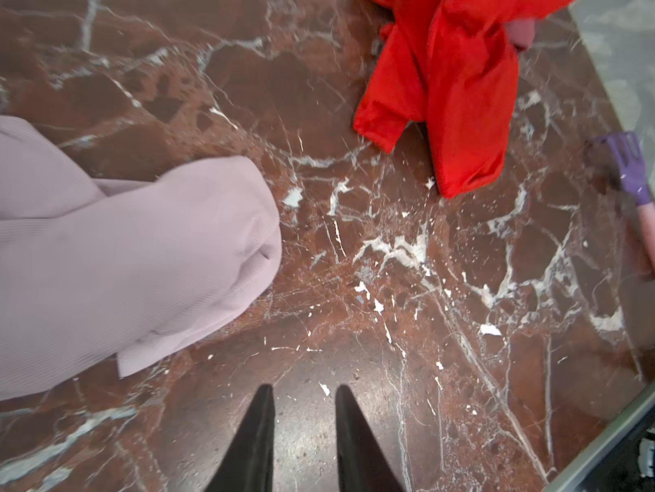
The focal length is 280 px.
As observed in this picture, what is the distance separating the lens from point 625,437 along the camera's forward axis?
0.34 m

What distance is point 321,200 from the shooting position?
26.3 centimetres

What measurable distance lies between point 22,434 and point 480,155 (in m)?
0.44

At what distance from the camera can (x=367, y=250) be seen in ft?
0.89

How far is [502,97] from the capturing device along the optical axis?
29.5cm

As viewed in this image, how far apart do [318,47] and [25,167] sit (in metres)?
0.27

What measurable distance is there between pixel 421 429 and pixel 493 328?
127 mm

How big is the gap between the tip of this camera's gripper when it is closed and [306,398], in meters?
0.15

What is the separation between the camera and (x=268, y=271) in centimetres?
21.8

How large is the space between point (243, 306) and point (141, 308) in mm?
75

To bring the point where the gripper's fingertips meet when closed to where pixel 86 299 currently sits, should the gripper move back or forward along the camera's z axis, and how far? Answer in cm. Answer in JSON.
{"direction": "forward", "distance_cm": 5.1}

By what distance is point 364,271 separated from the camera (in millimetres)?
266

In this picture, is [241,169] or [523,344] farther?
[523,344]

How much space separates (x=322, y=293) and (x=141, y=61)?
246 mm

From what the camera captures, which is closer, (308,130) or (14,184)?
(14,184)

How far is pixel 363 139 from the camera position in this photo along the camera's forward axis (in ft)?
0.96

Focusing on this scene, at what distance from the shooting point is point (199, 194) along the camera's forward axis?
7.39 inches

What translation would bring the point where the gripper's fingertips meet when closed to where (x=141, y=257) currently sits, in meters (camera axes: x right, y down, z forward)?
(-0.106, -0.044, 0.066)

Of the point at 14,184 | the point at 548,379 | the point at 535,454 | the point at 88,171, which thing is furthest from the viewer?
the point at 548,379

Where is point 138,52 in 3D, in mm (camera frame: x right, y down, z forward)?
(-164, -157, 227)

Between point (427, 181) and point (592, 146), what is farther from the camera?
point (592, 146)

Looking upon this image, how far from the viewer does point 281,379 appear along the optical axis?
223 mm

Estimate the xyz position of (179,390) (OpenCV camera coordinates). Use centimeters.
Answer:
(-11.0, 9.9, 19.6)

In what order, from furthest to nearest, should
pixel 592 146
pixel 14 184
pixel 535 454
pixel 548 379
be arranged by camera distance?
pixel 592 146, pixel 548 379, pixel 535 454, pixel 14 184

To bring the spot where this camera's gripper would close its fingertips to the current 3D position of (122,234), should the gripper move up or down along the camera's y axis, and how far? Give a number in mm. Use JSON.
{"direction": "up", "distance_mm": 57}

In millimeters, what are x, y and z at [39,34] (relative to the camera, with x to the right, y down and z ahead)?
(-229, -157, 202)

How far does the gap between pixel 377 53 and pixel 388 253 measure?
0.22m
